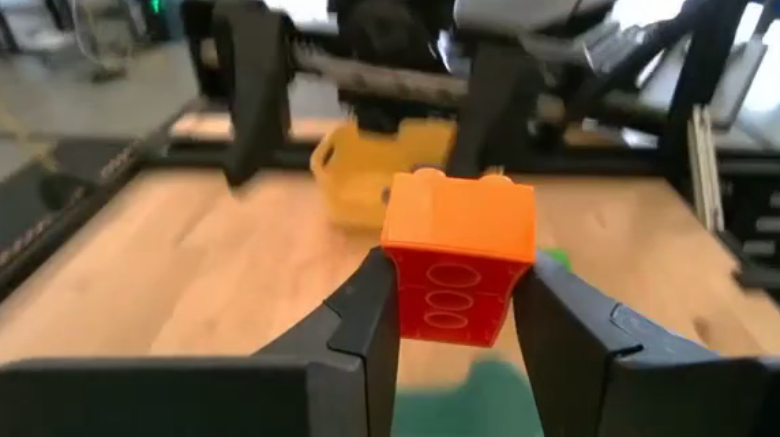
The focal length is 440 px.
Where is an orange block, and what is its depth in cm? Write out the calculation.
Location: (457, 240)
Edges: (384, 250), (530, 264)
Span in pixels = √((530 − 384)² + (264 − 250)²) = 147 px
Actual span ≈ 3.0 cm
Distance = focal length × actual span / span in pixels = 440 × 3.0 / 147 = 9.0 cm
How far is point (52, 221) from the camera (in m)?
0.480
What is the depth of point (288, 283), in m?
0.428
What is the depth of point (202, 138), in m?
0.648
